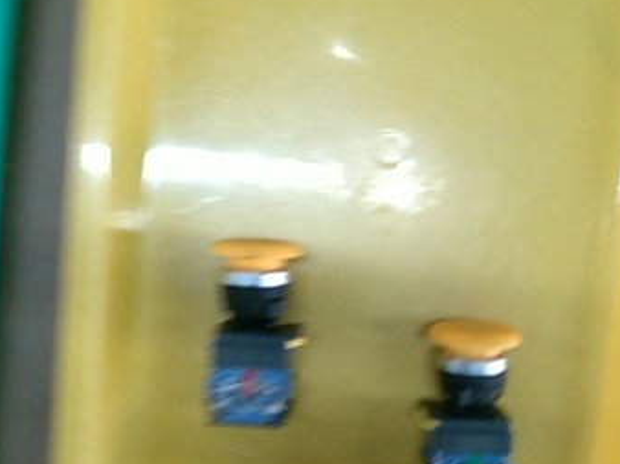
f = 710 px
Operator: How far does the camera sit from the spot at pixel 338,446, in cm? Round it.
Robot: I'd say 32 cm.
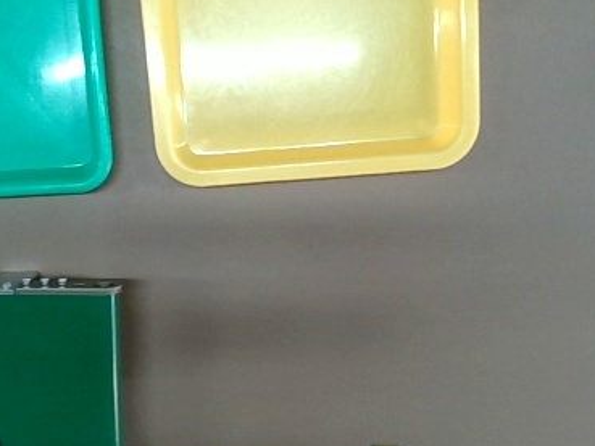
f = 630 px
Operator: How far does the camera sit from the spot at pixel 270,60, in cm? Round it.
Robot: I'd say 53 cm.
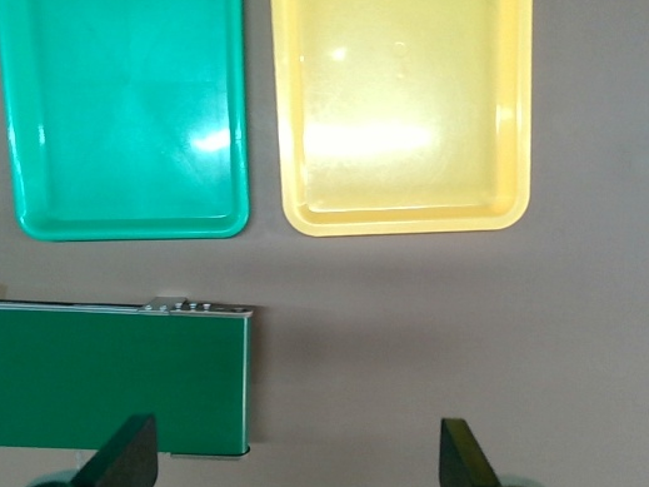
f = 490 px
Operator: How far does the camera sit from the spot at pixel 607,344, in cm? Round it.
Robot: I'd say 56 cm.
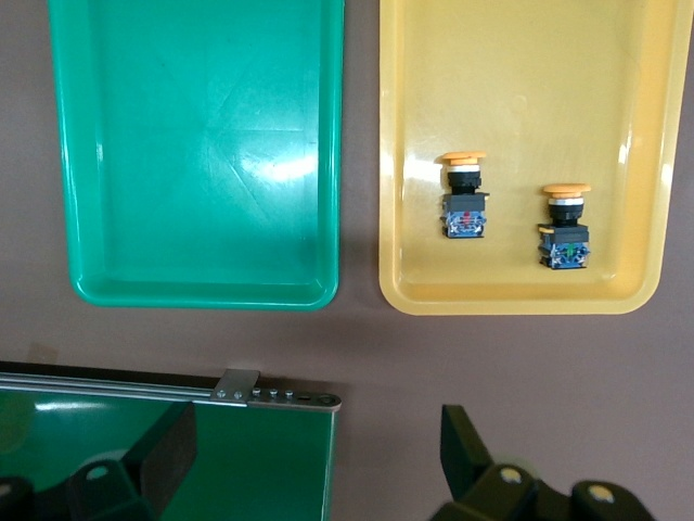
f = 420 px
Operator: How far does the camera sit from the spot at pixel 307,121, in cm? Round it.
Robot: I'd say 39 cm.
